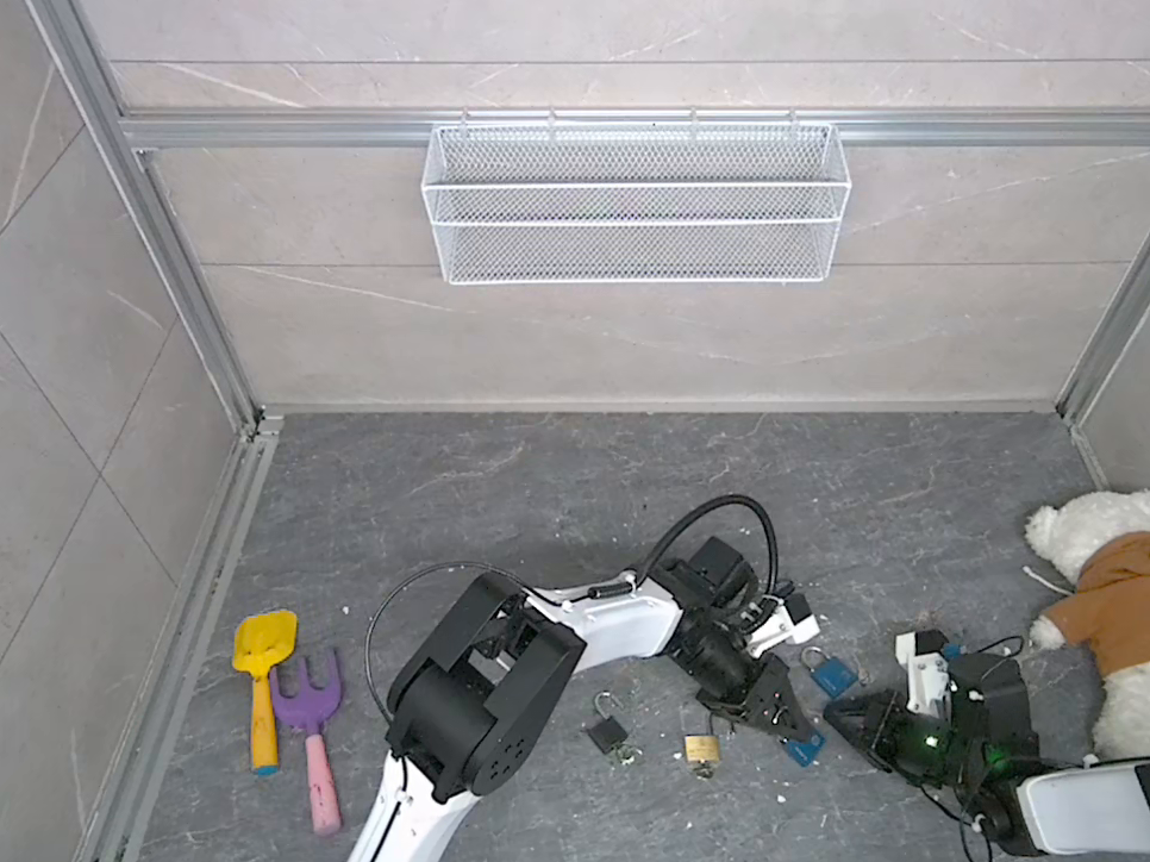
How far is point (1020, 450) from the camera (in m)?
1.190
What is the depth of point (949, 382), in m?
1.244
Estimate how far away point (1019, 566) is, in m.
1.061
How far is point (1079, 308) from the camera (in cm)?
115.1
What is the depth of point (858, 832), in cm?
86.2
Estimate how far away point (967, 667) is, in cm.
76.8
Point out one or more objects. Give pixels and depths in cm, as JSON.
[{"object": "brass yellow padlock", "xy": [700, 748], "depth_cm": 91.1}, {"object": "black padlock with key", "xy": [610, 736], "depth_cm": 91.7}]
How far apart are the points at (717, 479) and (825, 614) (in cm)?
24.2
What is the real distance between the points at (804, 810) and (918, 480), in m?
0.484
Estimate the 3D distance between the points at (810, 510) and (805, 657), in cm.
22.0
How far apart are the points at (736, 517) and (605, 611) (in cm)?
47.7
